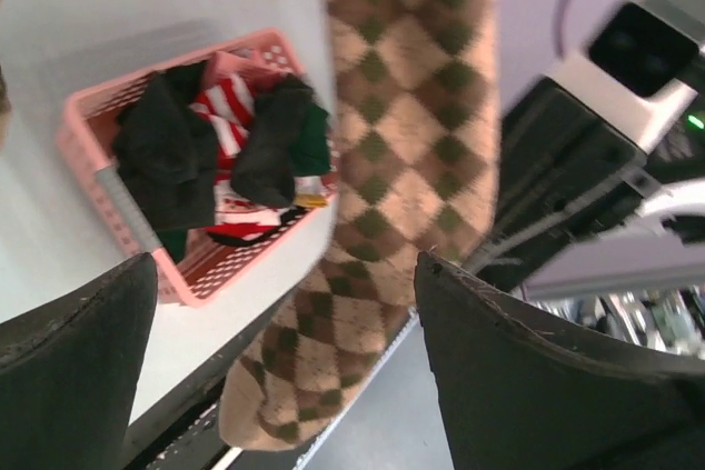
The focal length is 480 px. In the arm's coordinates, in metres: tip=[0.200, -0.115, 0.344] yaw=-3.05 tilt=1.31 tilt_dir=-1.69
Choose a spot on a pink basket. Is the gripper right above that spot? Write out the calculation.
Pink basket: at (95, 103)
Going straight down, the gripper lands at: (35, 336)
Offset right in the image ~ 0.003 m
Offset up in the image ~ 0.200 m
Image right, in the arm's axes = (cos(yaw), sin(yaw)) = (cos(-3.05), sin(-3.05)) = (-0.996, -0.091)
Image up, in the arm's axes = (-sin(yaw), cos(yaw)) = (0.091, -0.996)
Move = offset right * image right + offset up * image up = 0.003 * (-0.996, -0.091) + 0.200 * (0.091, -0.996) = (0.015, -0.199) m
New position = tip + move = (0.200, -0.115) + (0.015, -0.199) = (0.215, -0.314) m
Distance to move = sqrt(0.015**2 + (-0.199)**2) = 0.200 m
Lined up (within 0.02 m)? 0.200 >= 0.02, so no
